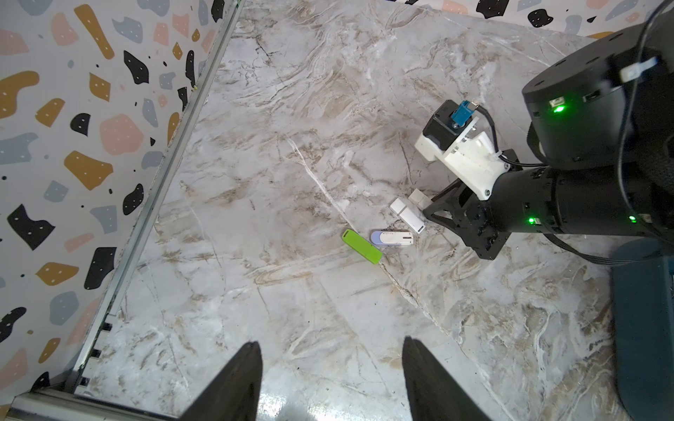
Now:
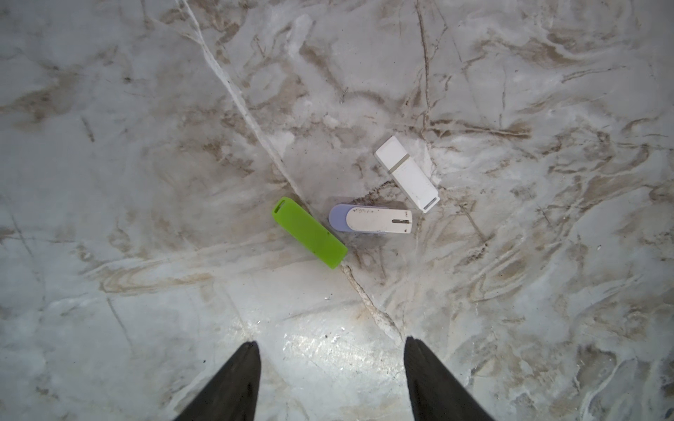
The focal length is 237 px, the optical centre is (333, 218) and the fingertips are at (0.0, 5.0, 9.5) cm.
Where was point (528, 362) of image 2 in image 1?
[494, 316]
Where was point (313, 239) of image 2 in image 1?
[363, 248]
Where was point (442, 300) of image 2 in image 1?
[436, 280]
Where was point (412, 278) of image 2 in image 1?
[418, 268]
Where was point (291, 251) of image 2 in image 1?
[352, 257]
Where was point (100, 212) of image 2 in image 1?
[255, 242]
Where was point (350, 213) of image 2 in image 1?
[381, 234]
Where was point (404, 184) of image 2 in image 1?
[406, 219]
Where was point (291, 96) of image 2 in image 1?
[346, 184]
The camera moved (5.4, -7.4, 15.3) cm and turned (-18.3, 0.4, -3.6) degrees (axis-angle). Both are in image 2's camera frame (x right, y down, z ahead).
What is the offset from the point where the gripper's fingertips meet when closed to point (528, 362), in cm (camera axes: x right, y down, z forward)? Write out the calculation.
In image 1: (494, 316)
Lens distortion: small
Corrected for the turn = (494, 316) rotated by (18.3, -0.4, 3.6) degrees = (475, 244)
Shift in y = 244 - 362 = -118 px
Pixels from centre = 244 - 218 = 26 px
Depth = (focal length * move down - pixels from centre * move ahead) / shift = (237 * (-7.4) - 26 * 15.3) / (-118) = (-1753.8 - 397.8) / (-118) = -2151.6 / (-118) = 18.2 cm
Right of the camera: about 15.0 cm
Down from the camera: about 10.4 cm
From the fingertips = (right, down, depth) - fingertips = (15.0, 10.4, 18.2) - (0.0, 5.0, 9.5) = (15.0, 5.4, 8.7) cm
If I closed now, would that point be between the fingertips? no
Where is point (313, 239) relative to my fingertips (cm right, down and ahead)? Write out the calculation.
In image 1: (363, 248)
Lens distortion: small
Corrected for the turn = (363, 248) rotated by (18.3, -0.4, 3.6) degrees = (362, 173)
Shift in y = 173 - 239 = -66 px
Pixels from centre = 173 - 218 = -45 px
Depth = (focal length * move down - pixels from centre * move ahead) / shift = (237 * (-7.4) - (-45) * 15.3) / (-66) = (-1753.8 - (-688.5)) / (-66) = -1065.3 / (-66) = 16.1 cm
Right of the camera = (x - centre x) * depth / focal length = (313 - 333) * 16.1 / 237 = -1.4 cm
Down from the camera = (y - centre y) * depth / focal length = (239 - 218) * 16.1 / 237 = 1.4 cm
From the fingertips = (right, down, depth) - fingertips = (-1.4, 1.4, 16.1) - (0.0, 5.0, 9.5) = (-1.4, -3.6, 6.6) cm
If I closed now, would that point be between the fingertips? no
